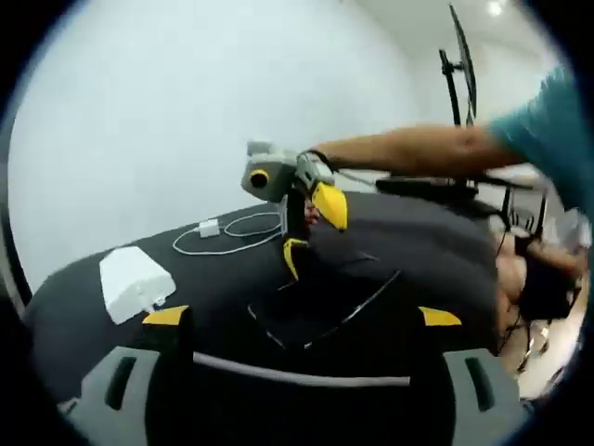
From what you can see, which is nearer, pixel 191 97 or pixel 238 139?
pixel 191 97

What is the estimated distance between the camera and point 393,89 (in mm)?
1229

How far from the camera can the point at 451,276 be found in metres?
0.175

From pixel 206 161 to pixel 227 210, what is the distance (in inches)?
7.01

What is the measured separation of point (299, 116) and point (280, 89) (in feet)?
0.466

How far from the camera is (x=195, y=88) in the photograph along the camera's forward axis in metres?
0.448

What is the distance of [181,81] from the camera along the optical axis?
1.341ft

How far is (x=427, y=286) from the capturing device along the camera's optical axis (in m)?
0.171

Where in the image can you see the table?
(83,288)

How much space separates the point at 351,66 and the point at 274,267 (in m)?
1.227

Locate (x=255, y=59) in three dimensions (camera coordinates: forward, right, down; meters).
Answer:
(0.543, -0.172, -0.632)

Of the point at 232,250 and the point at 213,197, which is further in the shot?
the point at 213,197

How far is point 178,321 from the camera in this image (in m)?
0.078

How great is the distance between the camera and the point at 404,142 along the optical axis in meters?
0.233

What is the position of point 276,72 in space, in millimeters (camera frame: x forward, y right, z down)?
(613, -98, -603)

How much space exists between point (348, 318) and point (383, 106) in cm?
146.1

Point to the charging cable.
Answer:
[232, 227]

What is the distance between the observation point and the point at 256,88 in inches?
23.03

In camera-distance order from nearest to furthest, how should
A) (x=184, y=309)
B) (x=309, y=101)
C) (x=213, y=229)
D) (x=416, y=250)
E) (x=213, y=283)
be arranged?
(x=184, y=309) → (x=213, y=283) → (x=416, y=250) → (x=213, y=229) → (x=309, y=101)
